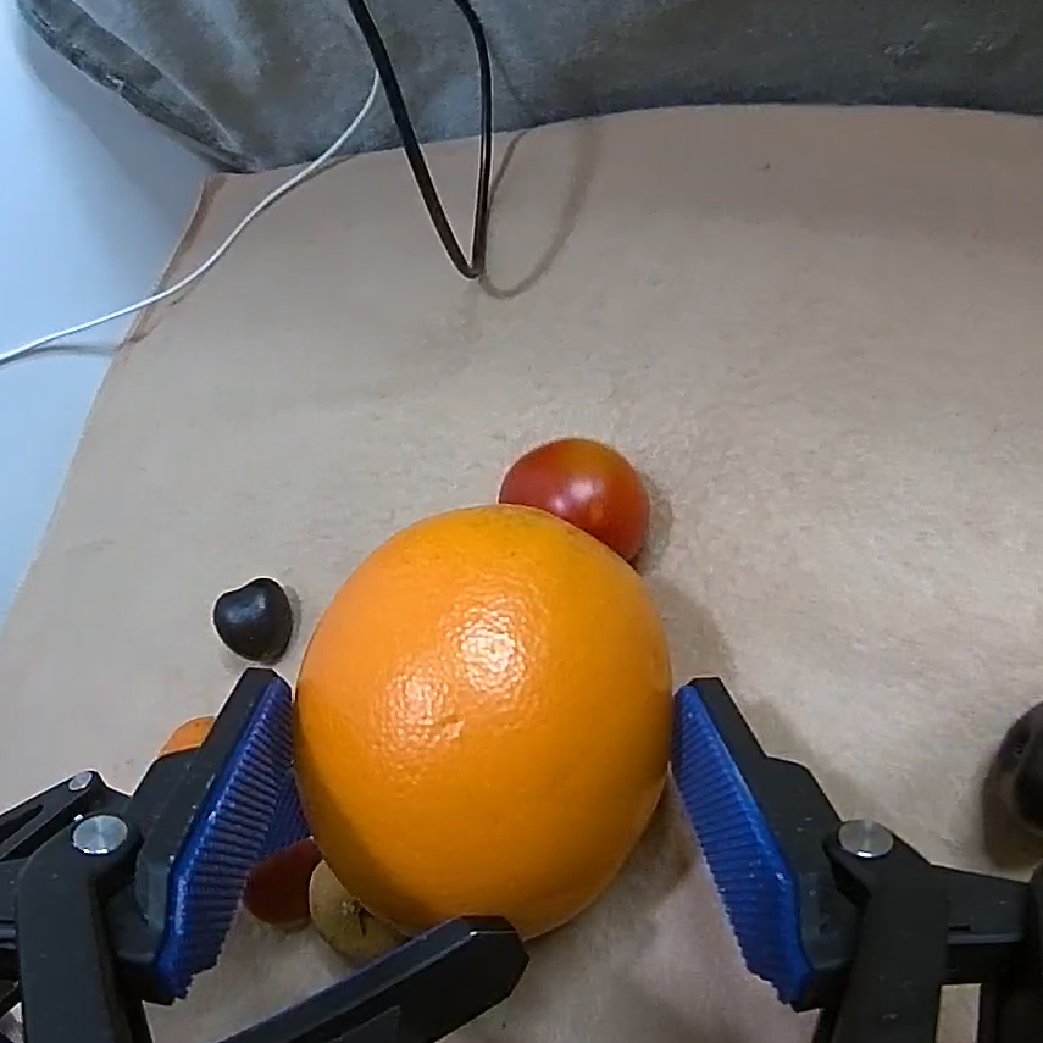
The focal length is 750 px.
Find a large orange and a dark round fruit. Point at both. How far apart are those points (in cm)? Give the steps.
Large orange: pixel (483, 682), depth: about 9.5 cm
Dark round fruit: pixel (254, 615), depth: about 20.6 cm
Difference in the image plane: about 6.4 cm
Depth difference = 20.6 - 9.5 = 11.1 cm
Straight-line distance = sqrt(difference in the image plane^2 + depth difference^2) = sqrt(6.4^2 + 11.1^2) = 12.8 cm
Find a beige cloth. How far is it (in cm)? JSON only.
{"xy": [986, 417], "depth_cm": 12.2}
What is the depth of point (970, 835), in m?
0.098
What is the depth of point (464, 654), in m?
0.097
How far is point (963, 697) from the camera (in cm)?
10.8
